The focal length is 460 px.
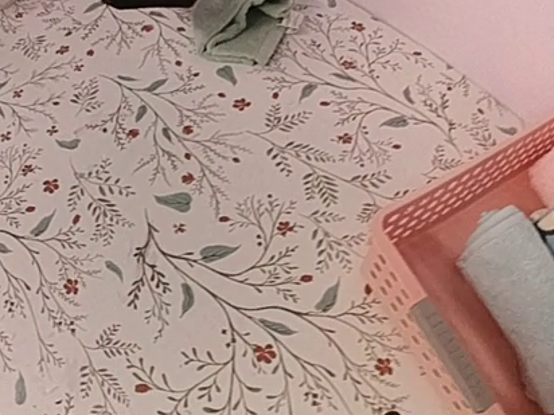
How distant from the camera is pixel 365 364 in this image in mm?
325

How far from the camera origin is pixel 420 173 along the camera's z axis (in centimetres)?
41.5

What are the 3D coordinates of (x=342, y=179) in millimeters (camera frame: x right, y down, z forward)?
(58, -25, 407)

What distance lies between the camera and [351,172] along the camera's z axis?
41.2 centimetres

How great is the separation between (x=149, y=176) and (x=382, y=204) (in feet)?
0.679

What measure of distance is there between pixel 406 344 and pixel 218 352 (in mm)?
142

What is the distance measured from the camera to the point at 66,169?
15.56 inches

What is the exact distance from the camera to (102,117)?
429mm

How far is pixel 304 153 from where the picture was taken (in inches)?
16.48

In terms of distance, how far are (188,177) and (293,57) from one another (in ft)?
0.623

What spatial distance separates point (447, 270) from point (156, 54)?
0.372 metres

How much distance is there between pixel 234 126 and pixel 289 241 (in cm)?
12.9

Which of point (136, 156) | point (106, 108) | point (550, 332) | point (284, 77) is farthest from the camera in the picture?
point (284, 77)

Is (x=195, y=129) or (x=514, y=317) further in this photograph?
(x=195, y=129)

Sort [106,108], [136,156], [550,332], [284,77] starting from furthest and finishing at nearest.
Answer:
[284,77] > [106,108] > [136,156] > [550,332]

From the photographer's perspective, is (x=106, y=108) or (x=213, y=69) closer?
(x=106, y=108)

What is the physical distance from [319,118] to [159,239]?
194 mm

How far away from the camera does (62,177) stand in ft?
1.279

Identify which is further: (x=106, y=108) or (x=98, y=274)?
(x=106, y=108)

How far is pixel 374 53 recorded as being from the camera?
0.499 meters

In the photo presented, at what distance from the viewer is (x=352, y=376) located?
320 millimetres

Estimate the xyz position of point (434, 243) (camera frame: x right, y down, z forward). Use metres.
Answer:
(0.134, 0.031, 0.374)

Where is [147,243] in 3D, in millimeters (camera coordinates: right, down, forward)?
(-106, 30, 363)
